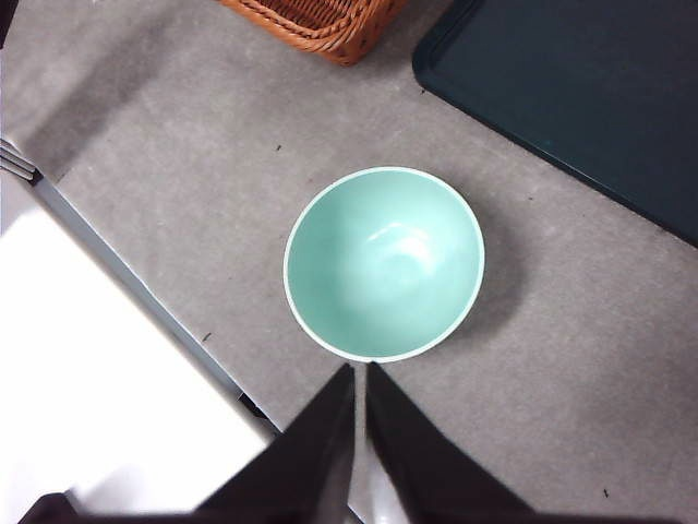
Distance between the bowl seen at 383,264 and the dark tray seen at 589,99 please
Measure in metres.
0.180 metres
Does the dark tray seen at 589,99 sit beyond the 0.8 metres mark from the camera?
nope
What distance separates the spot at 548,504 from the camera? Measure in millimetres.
276 millimetres
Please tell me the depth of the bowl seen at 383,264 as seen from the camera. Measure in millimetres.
344 millimetres
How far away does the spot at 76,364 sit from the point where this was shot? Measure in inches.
15.2 inches
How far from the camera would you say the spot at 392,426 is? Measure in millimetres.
89 millimetres
